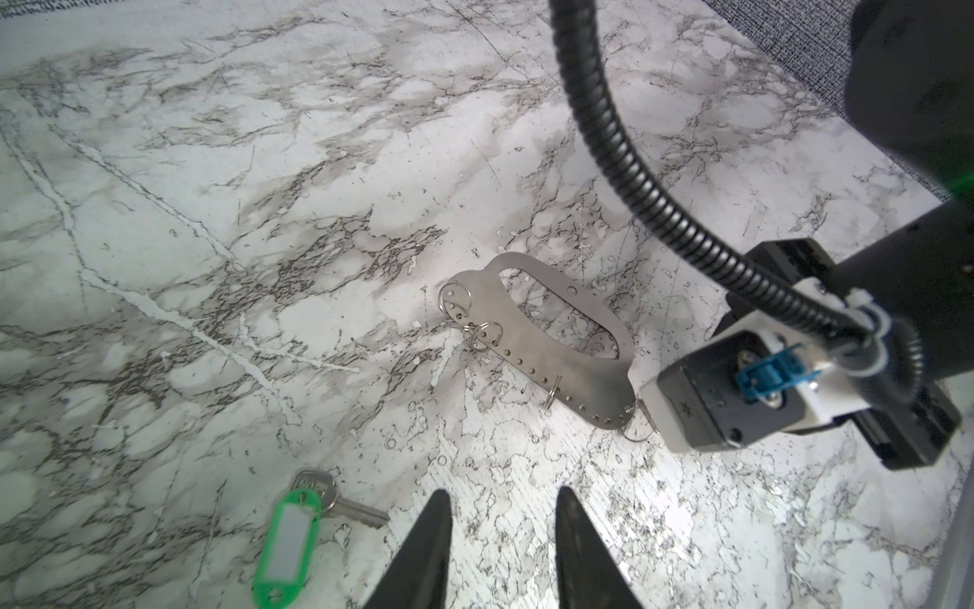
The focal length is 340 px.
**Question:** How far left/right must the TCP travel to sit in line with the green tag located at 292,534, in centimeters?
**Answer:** left: 10.4 centimeters

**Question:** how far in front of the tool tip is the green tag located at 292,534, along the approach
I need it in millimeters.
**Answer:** 46 millimeters

